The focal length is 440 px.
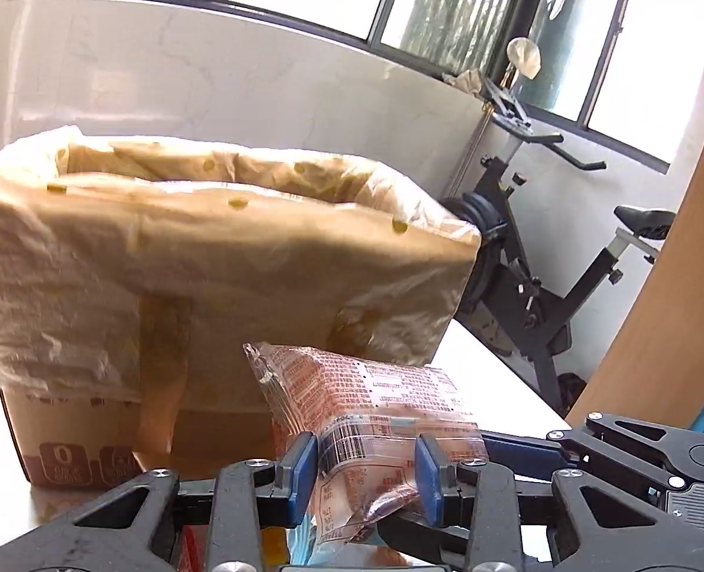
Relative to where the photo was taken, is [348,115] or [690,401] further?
[348,115]

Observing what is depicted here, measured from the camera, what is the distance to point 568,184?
5.311 feet

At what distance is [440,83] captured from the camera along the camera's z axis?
1.76 m

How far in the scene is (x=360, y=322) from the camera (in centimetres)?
26.4

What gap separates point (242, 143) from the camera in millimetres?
1472

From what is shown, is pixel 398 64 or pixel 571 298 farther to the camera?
pixel 398 64

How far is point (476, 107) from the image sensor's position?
6.272 feet

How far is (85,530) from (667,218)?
1.42m

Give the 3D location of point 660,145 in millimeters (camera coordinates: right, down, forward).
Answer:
(1210, -601, 1383)

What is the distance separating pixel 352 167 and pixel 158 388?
0.908 feet

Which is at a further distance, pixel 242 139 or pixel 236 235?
pixel 242 139

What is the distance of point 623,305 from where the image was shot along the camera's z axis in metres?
1.30

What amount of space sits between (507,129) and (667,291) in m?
0.77

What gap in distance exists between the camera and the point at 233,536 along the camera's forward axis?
67 mm

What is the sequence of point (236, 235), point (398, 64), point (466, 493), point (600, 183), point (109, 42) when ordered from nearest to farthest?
1. point (466, 493)
2. point (236, 235)
3. point (109, 42)
4. point (600, 183)
5. point (398, 64)

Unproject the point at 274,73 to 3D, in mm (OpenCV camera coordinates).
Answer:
(-270, -748, 1405)

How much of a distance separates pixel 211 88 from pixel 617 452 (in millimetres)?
1488

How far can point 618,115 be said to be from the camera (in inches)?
61.18

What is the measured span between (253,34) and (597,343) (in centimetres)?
159.3

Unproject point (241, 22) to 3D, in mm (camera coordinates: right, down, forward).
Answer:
(-366, -885, 1247)

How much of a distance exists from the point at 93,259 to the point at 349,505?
16.4cm

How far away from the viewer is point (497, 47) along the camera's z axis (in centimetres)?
196.2

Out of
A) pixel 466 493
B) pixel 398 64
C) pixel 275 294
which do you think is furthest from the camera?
pixel 398 64
